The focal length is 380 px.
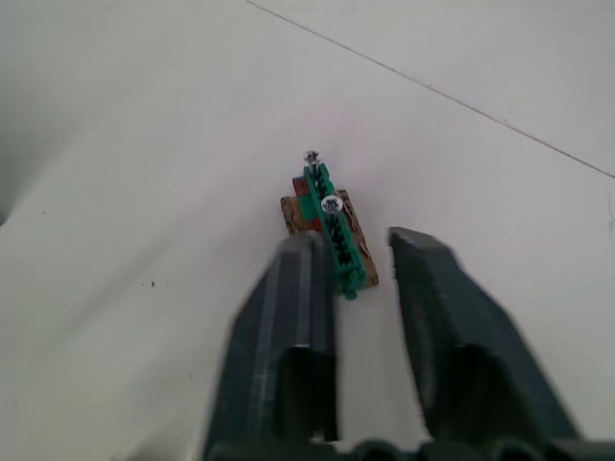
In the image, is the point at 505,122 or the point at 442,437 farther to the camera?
the point at 505,122

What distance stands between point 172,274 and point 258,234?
3.3 centimetres

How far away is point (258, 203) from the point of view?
14.4 cm

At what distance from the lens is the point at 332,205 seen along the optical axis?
4.53 inches

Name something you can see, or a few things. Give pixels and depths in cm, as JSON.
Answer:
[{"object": "small green block", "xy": [327, 226], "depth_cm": 11.4}]

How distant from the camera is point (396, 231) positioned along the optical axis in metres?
0.10

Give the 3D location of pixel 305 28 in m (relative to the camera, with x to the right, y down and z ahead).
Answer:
(-0.001, -0.111, 0.208)

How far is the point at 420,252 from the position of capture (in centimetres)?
7.9

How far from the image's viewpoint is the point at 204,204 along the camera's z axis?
14.3 centimetres

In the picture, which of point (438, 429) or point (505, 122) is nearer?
point (438, 429)

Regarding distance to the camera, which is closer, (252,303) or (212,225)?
(252,303)

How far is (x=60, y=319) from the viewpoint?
11.8cm

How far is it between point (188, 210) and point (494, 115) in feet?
0.47

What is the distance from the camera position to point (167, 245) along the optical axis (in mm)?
134

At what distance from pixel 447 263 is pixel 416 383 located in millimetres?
26

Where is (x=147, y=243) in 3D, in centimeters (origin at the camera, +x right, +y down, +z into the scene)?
(-5.7, 0.6, 13.4)

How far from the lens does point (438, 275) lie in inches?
2.83
